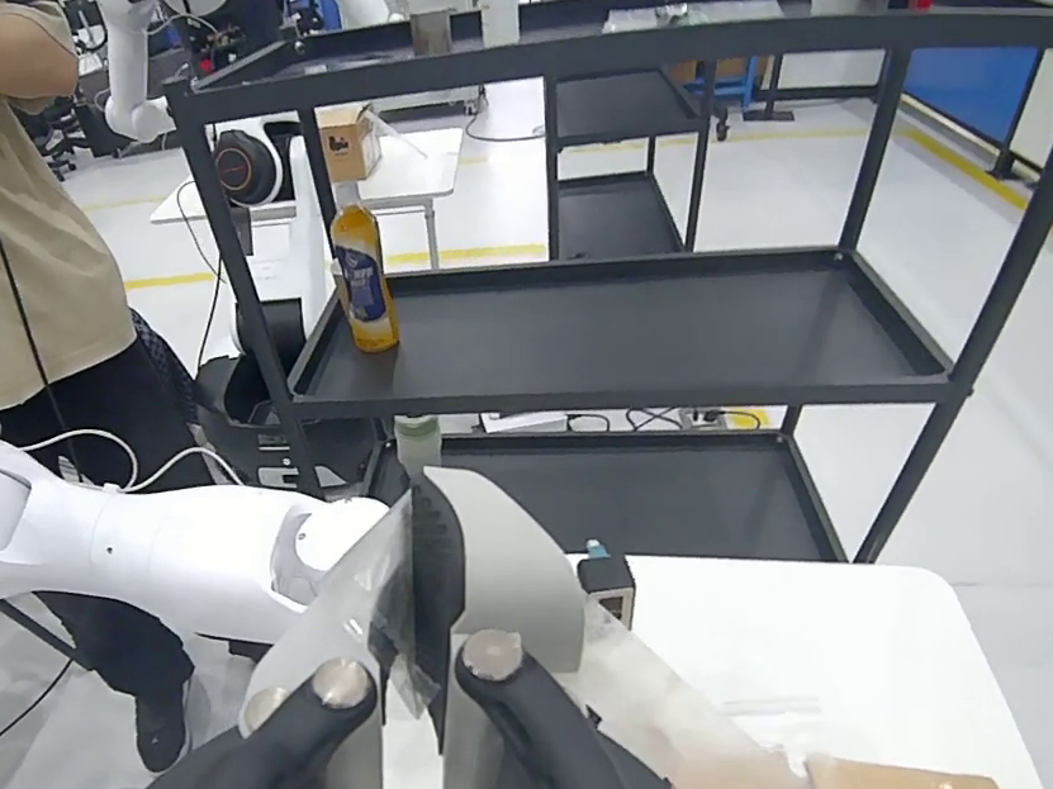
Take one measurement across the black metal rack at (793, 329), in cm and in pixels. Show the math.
True span ~ 81.0 cm
Edges: (224, 269), (1030, 269)
Span in pixels = 1030 - 224 = 806 px
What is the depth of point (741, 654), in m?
0.57
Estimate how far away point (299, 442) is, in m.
0.77
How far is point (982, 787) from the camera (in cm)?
31.6
